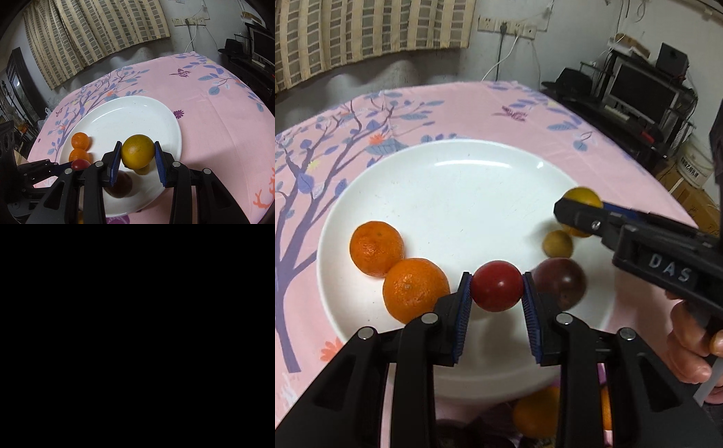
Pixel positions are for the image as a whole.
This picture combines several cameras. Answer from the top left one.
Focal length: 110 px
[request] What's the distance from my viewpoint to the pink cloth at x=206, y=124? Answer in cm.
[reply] Approximately 15.7 cm.
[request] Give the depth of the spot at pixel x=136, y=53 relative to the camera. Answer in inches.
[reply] It's about 32.4 in away.
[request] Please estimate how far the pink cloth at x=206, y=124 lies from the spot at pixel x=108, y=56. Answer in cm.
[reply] Close to 96.9 cm.
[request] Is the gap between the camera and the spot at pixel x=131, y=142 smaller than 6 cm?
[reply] no
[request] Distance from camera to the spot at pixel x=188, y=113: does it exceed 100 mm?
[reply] yes
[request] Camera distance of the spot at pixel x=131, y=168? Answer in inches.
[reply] Maybe 4.0 in.
